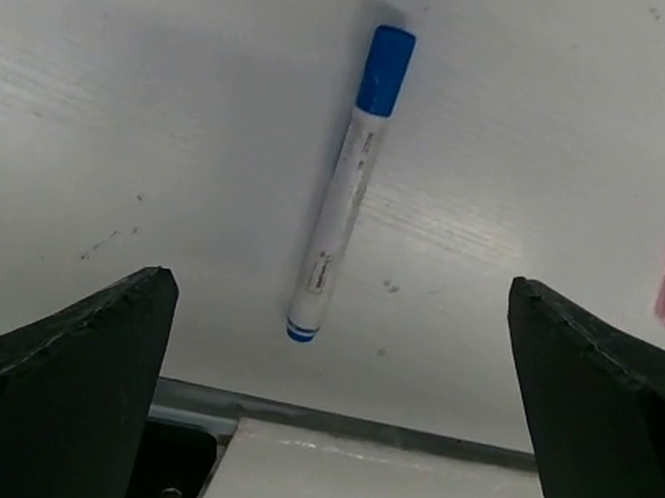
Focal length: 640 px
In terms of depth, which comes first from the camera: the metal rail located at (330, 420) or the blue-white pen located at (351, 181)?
The blue-white pen.
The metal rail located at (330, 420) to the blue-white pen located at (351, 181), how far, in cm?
Around 14.1 centimetres.
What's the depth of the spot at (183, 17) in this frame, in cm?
Around 22.1 centimetres.
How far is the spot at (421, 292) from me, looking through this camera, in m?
Around 0.303 metres.
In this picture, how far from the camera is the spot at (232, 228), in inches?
Around 10.6 inches.
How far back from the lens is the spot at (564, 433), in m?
Around 0.107 metres.
